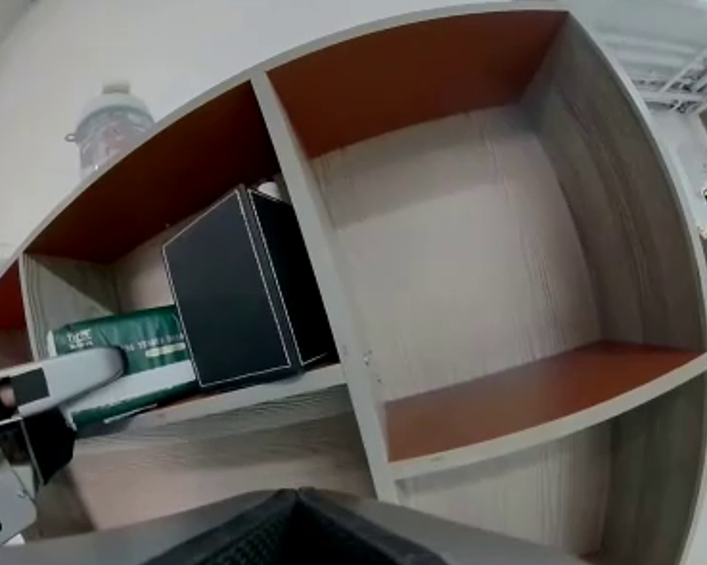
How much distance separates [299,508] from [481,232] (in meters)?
0.28

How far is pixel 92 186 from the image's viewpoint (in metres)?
0.20

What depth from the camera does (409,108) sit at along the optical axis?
277 mm

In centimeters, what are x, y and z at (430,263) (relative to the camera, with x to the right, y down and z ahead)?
(7.4, -2.0, 28.9)

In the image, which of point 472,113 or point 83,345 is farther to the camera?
point 472,113

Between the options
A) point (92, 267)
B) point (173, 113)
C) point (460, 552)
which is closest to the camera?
point (460, 552)

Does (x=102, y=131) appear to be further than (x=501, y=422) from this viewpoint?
Yes

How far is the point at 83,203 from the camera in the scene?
20.4cm

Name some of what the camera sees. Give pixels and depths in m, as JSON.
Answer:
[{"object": "black box", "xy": [242, 288], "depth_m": 0.161}, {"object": "green pack", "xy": [135, 364], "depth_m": 0.166}]

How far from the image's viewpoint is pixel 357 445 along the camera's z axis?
0.888 feet

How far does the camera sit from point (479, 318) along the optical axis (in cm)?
27.9

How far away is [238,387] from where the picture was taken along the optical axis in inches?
6.38

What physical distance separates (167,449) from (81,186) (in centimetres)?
32.5

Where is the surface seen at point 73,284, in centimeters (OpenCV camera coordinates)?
(-33.1, -1.6, 25.4)

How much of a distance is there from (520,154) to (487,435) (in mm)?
281

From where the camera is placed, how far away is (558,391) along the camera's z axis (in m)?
0.18

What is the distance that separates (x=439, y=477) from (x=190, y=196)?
403 mm

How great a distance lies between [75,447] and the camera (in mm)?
295
